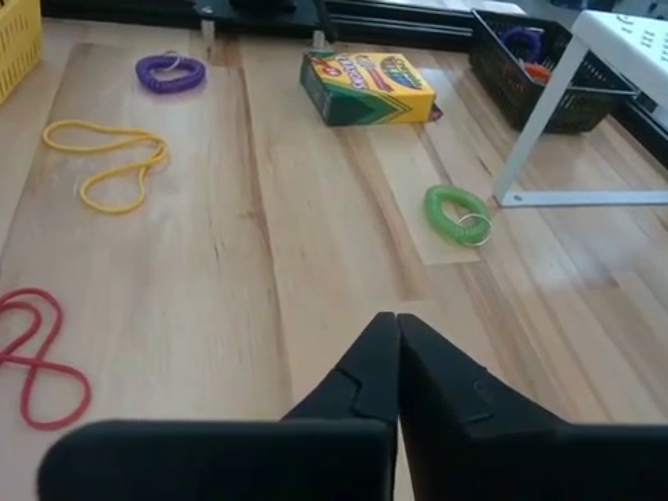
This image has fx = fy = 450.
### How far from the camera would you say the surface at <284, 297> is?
I'd say 0.251 meters.

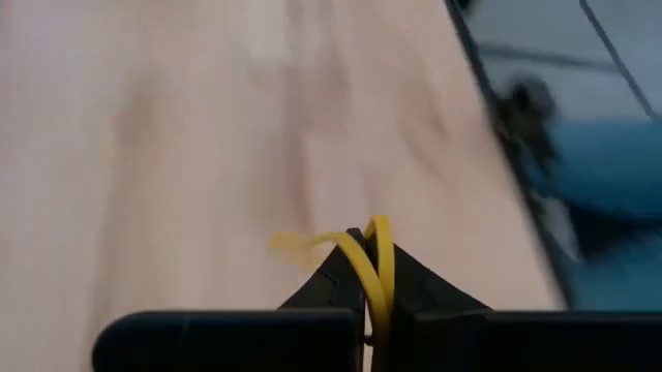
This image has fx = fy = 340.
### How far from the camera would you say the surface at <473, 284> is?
I'd say 0.258 meters.

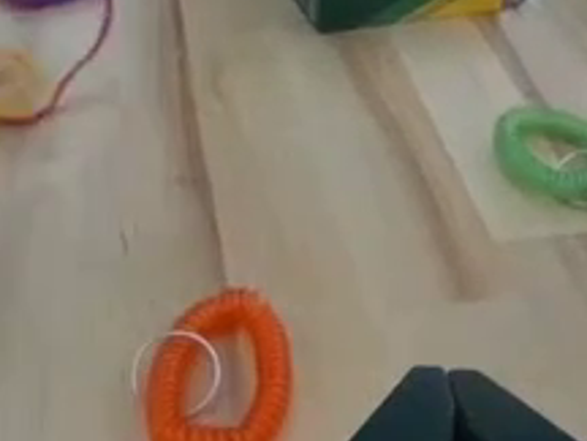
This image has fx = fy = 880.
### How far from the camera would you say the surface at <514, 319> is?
I'd say 0.275 meters.

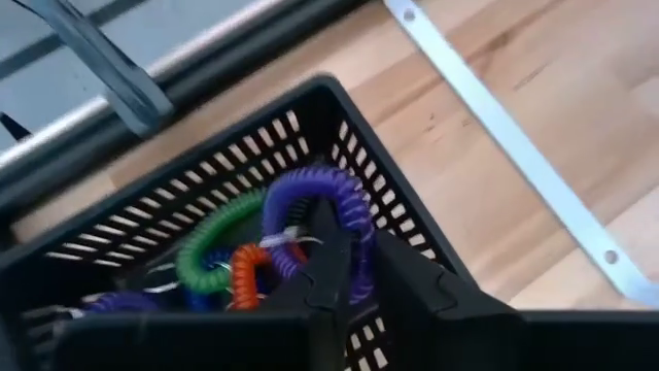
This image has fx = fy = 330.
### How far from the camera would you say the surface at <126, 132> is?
I'd say 0.184 meters.

